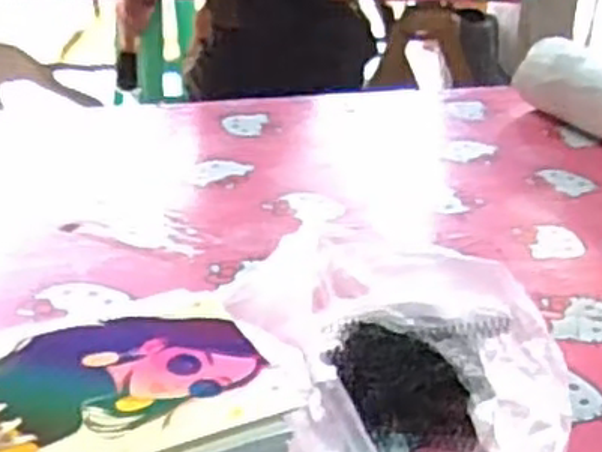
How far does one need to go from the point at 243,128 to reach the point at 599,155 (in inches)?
18.12

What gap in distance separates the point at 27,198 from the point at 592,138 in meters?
0.70

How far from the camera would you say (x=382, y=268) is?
0.74 metres

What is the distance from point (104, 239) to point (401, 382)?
1.231ft

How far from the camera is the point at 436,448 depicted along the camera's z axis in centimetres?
63.2

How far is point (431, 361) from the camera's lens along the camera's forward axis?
0.67m

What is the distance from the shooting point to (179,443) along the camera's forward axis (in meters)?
0.47

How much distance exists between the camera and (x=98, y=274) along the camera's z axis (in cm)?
86.4

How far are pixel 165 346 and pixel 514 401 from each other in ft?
0.75

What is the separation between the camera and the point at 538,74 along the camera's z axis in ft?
4.15

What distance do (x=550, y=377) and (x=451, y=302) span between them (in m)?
0.13

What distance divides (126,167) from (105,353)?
576 millimetres

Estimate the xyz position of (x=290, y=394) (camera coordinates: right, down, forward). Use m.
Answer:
(-0.006, 0.094, 0.511)

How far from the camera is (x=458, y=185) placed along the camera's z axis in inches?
42.08

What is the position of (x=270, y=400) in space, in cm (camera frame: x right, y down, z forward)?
(-1.6, 9.5, 50.1)

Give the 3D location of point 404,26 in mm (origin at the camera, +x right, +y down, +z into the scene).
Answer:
(261, -493, 2302)

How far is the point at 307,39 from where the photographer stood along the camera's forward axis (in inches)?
72.71

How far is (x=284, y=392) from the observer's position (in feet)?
1.68
